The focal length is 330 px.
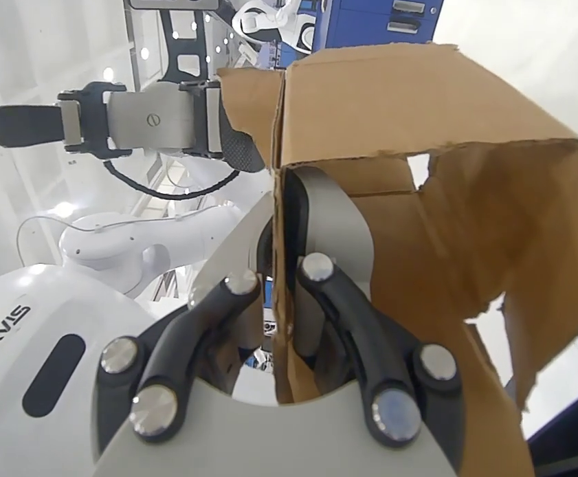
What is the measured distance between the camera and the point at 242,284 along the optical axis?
0.281 ft

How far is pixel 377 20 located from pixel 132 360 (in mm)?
1234

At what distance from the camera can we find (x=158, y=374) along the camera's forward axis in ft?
0.218

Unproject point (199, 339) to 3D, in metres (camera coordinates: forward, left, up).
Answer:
(0.075, 0.019, -0.022)

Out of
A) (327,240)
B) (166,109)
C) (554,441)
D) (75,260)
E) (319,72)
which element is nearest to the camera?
(327,240)

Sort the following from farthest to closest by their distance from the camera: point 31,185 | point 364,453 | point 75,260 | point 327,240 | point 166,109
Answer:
point 31,185 → point 75,260 → point 166,109 → point 327,240 → point 364,453

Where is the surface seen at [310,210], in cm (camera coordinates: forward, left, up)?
(10.0, -0.8, 0.9)

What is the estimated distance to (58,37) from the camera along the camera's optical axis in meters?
3.437

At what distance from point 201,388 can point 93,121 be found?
19.1 centimetres

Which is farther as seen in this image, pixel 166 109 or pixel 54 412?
pixel 54 412

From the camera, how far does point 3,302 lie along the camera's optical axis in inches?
10.98

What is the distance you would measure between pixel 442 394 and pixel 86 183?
5285mm

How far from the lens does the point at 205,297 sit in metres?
0.084

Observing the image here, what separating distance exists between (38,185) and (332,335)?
475.3 cm

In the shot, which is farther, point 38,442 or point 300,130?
point 38,442

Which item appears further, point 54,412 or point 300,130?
point 54,412

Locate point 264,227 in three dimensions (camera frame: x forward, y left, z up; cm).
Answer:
(10.4, 0.7, 0.4)

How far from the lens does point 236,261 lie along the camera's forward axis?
9.6 cm

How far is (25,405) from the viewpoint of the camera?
0.237 meters

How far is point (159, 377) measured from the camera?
6.6cm

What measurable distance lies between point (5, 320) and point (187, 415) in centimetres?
29.8

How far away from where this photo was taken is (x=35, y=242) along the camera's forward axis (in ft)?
12.536

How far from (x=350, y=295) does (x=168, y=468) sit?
50 mm
